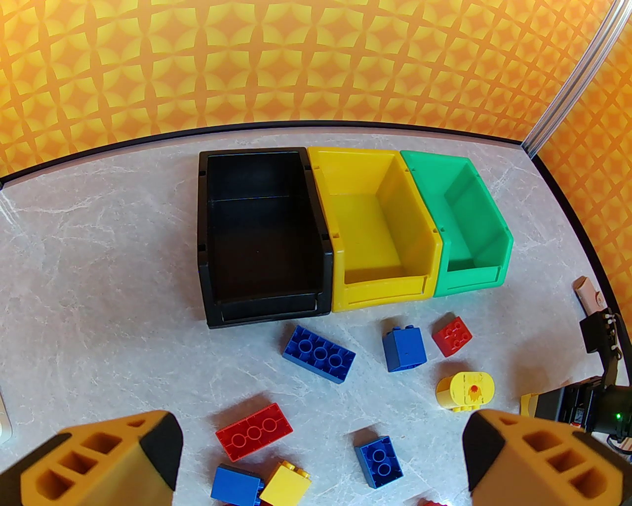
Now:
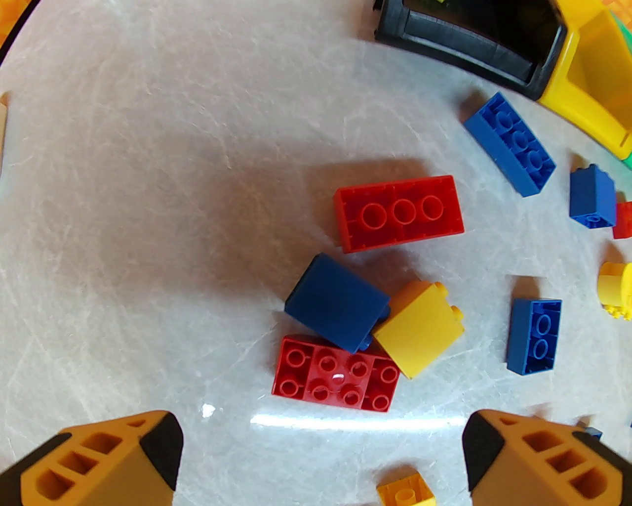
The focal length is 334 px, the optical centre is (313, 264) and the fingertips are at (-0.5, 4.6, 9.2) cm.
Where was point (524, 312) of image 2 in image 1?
[360, 454]
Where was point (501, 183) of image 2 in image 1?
[320, 381]
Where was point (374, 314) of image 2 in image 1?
[255, 488]
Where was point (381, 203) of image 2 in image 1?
[240, 432]
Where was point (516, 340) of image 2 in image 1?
[365, 470]
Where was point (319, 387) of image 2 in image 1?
out of view
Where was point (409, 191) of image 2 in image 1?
[253, 421]
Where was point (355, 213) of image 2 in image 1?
[228, 441]
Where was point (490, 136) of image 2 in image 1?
[298, 361]
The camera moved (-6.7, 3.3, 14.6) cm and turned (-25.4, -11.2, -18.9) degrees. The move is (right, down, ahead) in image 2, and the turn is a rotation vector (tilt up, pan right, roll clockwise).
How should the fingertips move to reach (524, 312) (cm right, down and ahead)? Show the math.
Same point in image 1: (360, 454)
Lens distortion: too large to triangulate
Depth by eye ≈ 17.3 cm
Right of the camera ≈ 13.1 cm
Down from the camera ≈ 3.0 cm
From the fingertips = (right, down, depth) - fingertips = (13.1, 3.0, 17.3) - (-0.5, 4.6, 9.2) = (13.6, -1.6, 8.1) cm
If I closed now, would that point be between the fingertips? no
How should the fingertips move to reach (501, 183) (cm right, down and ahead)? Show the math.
Same point in image 1: (320, 381)
Lens distortion: too large to triangulate
Depth by eye ≈ 18.8 cm
Right of the camera ≈ 12.4 cm
Down from the camera ≈ -5.4 cm
From the fingertips = (right, down, depth) - fingertips = (12.4, -5.4, 18.8) - (-0.5, 4.6, 9.2) = (12.9, -10.0, 9.6) cm
If I closed now, would that point be between the fingertips? no
